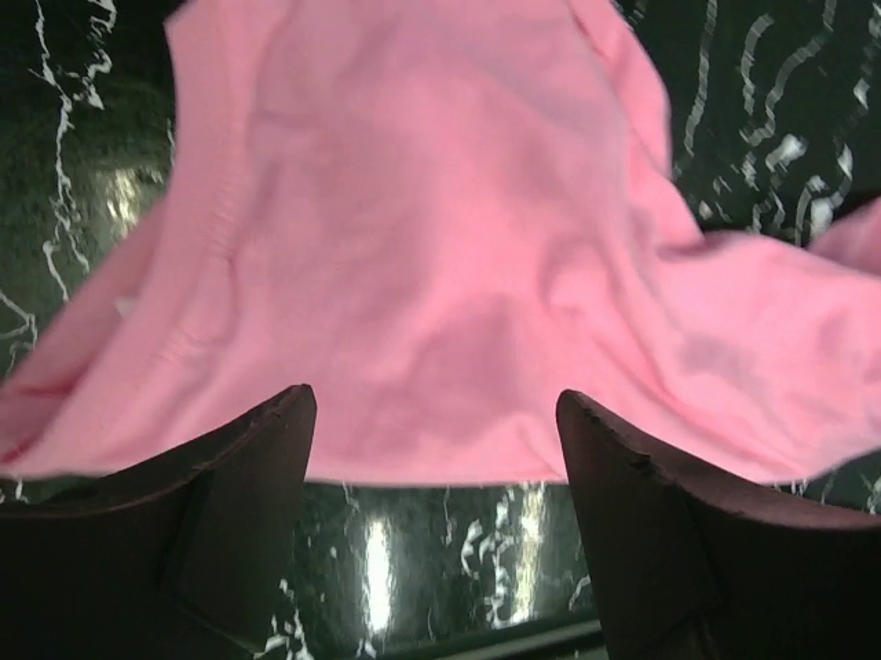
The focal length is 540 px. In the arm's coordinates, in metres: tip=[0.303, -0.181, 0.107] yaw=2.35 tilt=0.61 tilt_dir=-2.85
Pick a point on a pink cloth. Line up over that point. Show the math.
Pink cloth: pixel (423, 219)
Where the gripper would land: (373, 314)
Error right in the image ~ 0.022 m
Error up in the image ~ 0.040 m
Image right, in the arm's axes = (cos(yaw), sin(yaw)) = (cos(2.35), sin(2.35)) = (-0.703, 0.711)
Image up, in the arm's axes = (-sin(yaw), cos(yaw)) = (-0.711, -0.703)
Move = error right * image right + error up * image up = 0.022 * (-0.703, 0.711) + 0.040 * (-0.711, -0.703) = (-0.044, -0.012) m
Goal = tip + move = (0.303, -0.181) + (-0.044, -0.012) = (0.259, -0.193) m
Distance to move = sqrt((-0.044)**2 + (-0.012)**2) = 0.046 m
Already lined up (within 0.02 m)? 0.046 >= 0.02, so no
